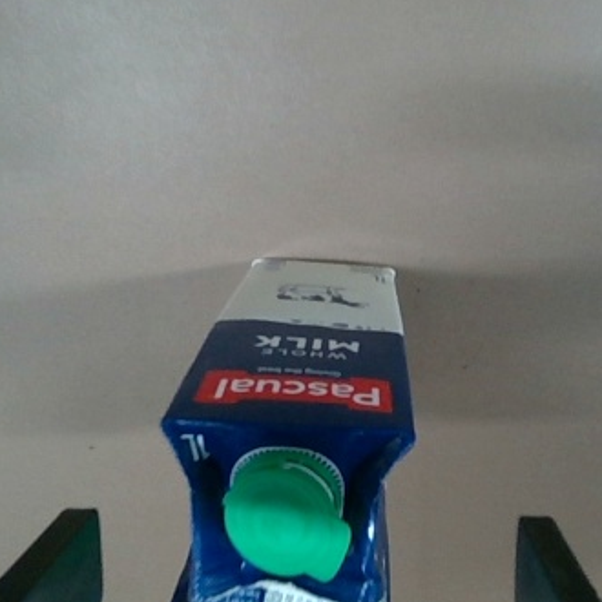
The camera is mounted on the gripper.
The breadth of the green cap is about 30 mm.
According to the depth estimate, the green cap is 180 mm from the camera.
